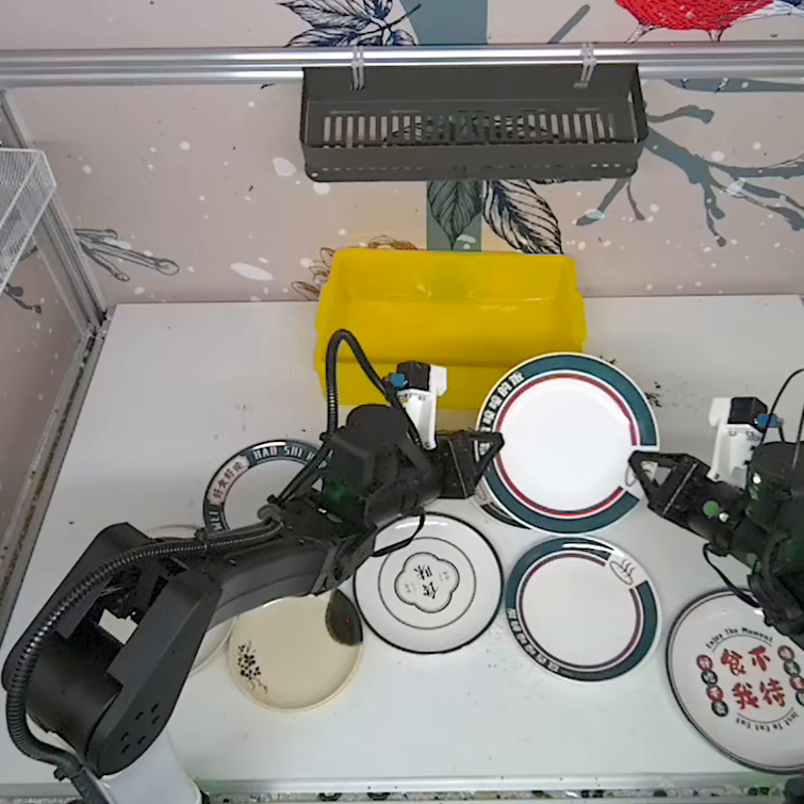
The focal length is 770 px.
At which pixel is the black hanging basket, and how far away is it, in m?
(439, 124), 1.097 m
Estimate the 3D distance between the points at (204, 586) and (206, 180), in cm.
78.2
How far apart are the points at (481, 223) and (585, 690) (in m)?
0.680
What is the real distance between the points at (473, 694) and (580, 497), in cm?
24.7
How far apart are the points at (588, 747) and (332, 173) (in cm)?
71.3
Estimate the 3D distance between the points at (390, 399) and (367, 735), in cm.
36.1
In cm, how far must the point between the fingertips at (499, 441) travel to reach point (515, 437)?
1.9
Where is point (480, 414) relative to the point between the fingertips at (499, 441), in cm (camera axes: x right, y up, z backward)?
-2.2, 3.0, 0.7
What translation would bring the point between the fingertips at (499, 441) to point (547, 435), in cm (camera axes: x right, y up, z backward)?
5.4, 0.7, -0.3
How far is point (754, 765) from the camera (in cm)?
78.6
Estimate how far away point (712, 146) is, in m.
1.092
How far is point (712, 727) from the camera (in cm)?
82.2
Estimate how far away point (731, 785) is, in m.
0.805
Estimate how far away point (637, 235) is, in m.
1.212
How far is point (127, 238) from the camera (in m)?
1.199
